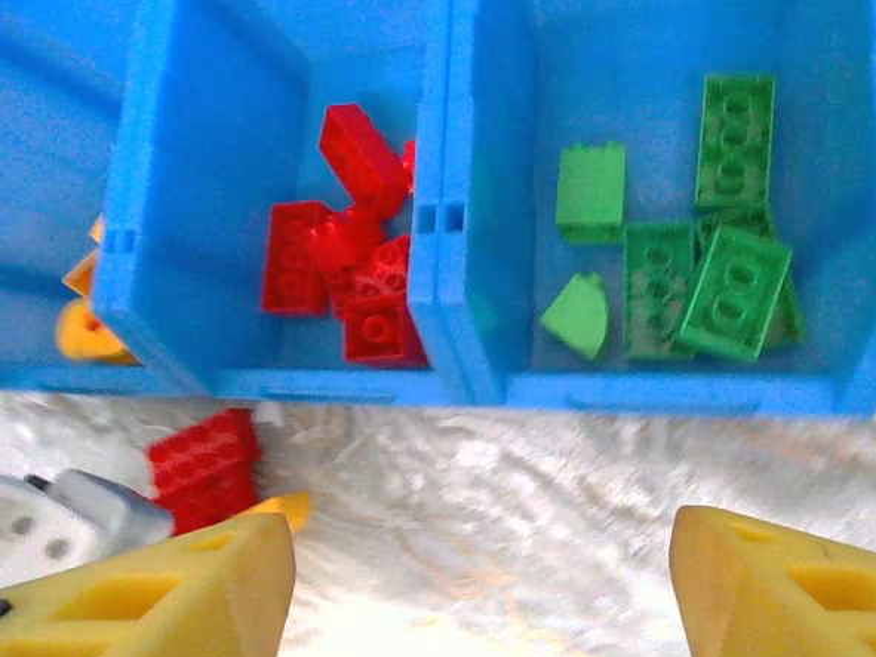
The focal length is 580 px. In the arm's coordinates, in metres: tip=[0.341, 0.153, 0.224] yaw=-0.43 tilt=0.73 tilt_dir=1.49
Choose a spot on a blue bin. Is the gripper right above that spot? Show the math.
Blue bin: pixel (460, 141)
Where the gripper would land: (604, 482)
Error right in the picture ≈ -0.032 m
Error up in the picture ≈ 0.128 m
Picture right, in the arm's axes = (cos(yaw), sin(yaw)) = (cos(-0.43), sin(-0.43)) = (0.909, -0.417)
Picture up, in the arm's axes = (-sin(yaw), cos(yaw)) = (0.417, 0.909)
Move = error right × picture right + error up × picture up = -0.032 × (0.909, -0.417) + 0.128 × (0.417, 0.909) = (0.024, 0.130) m
Target = tip + move = (0.341, 0.153) + (0.024, 0.130) = (0.365, 0.283) m
Distance to move = √(0.024² + 0.130²) = 0.132 m
Lined up (within 0.02 m)? 0.132 ≥ 0.02, so no
